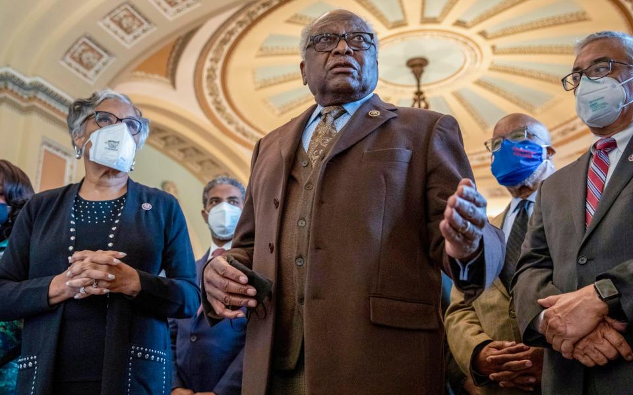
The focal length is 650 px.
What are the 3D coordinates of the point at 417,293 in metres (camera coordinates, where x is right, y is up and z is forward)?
(0.26, -0.25, 1.66)

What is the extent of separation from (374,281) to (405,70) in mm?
8757

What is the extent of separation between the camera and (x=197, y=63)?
9305 millimetres

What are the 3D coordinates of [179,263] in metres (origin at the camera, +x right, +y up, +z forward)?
(-0.53, -0.25, 2.51)

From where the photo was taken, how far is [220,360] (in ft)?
10.3

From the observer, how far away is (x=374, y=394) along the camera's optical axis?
1.55 m

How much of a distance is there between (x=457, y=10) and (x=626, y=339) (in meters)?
7.36

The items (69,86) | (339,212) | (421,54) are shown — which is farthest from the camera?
(421,54)

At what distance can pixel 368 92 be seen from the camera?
6.80 ft

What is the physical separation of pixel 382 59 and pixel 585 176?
308 inches

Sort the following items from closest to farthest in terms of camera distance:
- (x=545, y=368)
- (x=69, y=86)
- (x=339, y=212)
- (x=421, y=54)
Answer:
(x=339, y=212) < (x=545, y=368) < (x=69, y=86) < (x=421, y=54)

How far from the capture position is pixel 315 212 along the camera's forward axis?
1751 millimetres

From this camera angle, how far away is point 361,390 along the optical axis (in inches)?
61.1

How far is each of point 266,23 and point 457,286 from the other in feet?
24.4

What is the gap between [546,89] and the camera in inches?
400

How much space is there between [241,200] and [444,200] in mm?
2675

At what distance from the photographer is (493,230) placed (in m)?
1.68

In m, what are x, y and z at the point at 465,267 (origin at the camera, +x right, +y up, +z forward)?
(0.36, -0.17, 1.57)

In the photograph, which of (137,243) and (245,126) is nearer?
(137,243)

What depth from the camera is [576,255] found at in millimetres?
2061

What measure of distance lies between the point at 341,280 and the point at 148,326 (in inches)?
38.7

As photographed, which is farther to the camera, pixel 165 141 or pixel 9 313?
pixel 165 141

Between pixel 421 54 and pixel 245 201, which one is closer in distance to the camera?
pixel 245 201
